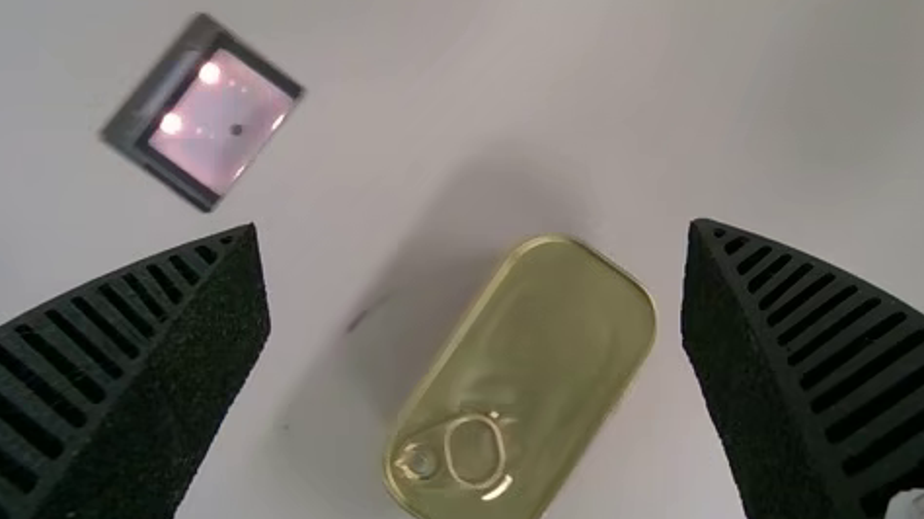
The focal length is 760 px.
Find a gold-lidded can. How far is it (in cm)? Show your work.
Pixel: (572, 346)
Opposite edges: (446, 344), (592, 442)
Size in the image = √((592 - 446)² + (442 - 344)²) = 176 px
Actual size ≈ 6.0 cm
Distance = focal length · actual size / size in the image = 760 · 6.0 / 176 = 25.9 cm
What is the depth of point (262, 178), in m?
0.285
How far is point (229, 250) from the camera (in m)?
0.122
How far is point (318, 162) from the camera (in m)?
0.287
